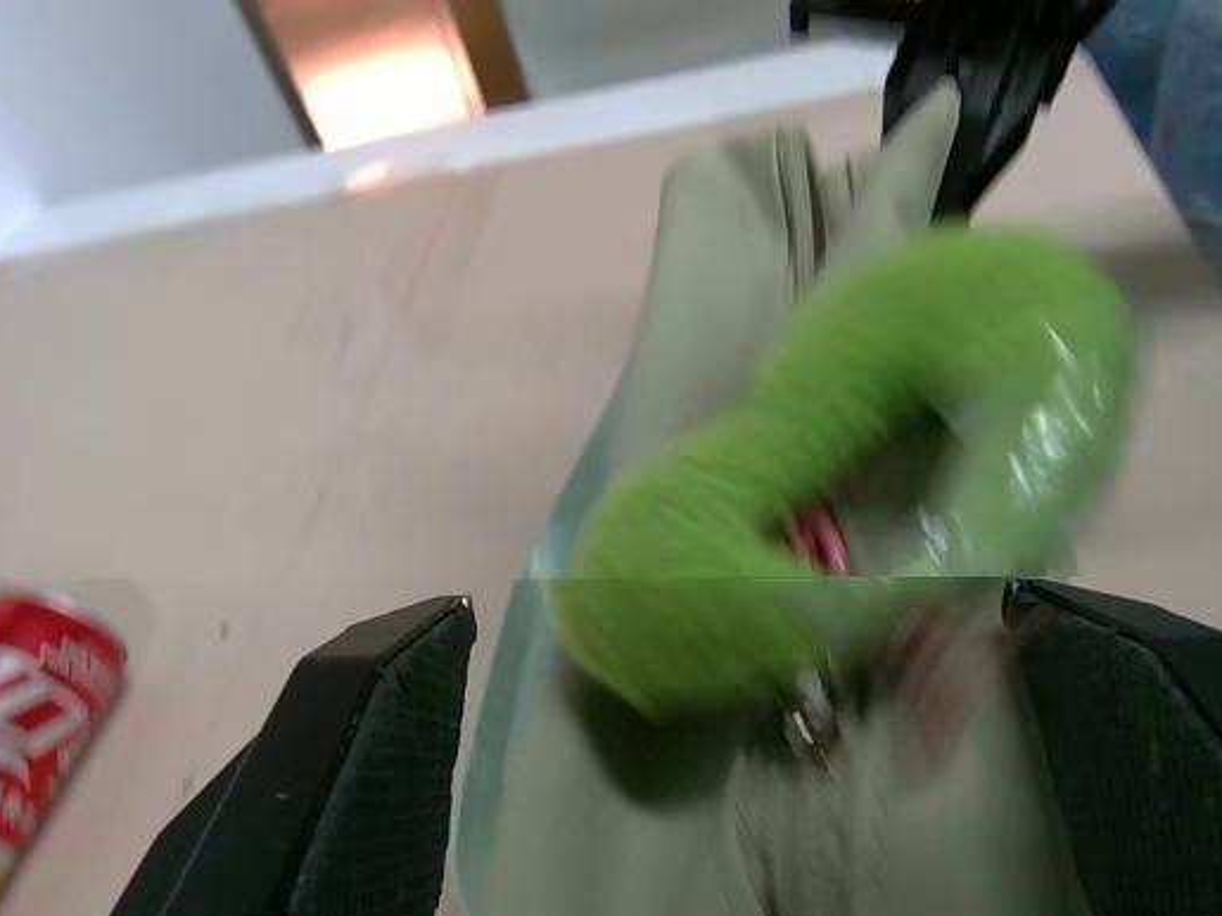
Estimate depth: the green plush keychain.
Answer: roughly 10.6 centimetres
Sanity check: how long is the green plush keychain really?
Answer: roughly 7.2 centimetres
